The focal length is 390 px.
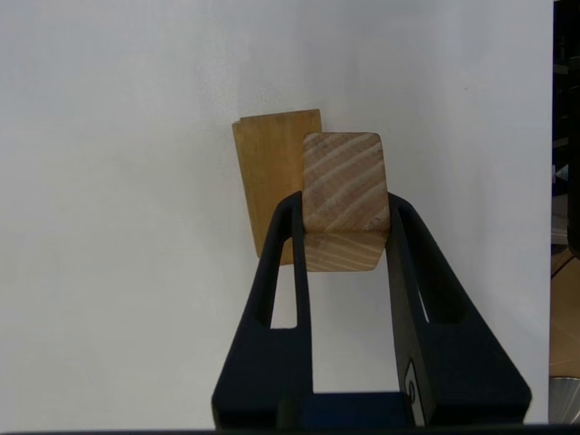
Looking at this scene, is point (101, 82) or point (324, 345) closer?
point (101, 82)

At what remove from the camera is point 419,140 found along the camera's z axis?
0.19 metres

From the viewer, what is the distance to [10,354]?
21.5 cm

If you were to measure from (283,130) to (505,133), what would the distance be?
115mm

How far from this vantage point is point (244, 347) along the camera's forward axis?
7.6cm

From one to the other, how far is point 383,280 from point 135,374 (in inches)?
5.79

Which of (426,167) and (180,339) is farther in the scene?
(180,339)

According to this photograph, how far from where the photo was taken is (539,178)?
19.4 cm

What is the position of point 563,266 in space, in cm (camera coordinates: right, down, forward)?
(71.0, 12.8, 95.3)

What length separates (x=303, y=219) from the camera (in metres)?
0.11

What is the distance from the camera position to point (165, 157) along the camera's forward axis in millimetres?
186

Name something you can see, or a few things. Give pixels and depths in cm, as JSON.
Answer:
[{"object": "rectangular building blocks", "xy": [273, 175], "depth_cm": 15.8}, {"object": "triangular building blocks", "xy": [343, 199], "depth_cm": 11.2}]

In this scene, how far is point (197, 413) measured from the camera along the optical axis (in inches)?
9.04

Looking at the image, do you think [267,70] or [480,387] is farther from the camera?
[267,70]

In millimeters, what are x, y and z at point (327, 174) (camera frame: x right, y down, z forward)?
(11, -13, 115)

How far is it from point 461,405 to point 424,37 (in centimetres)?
16.2

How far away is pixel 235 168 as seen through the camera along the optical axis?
0.19m

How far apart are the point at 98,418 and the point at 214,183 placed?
0.512ft
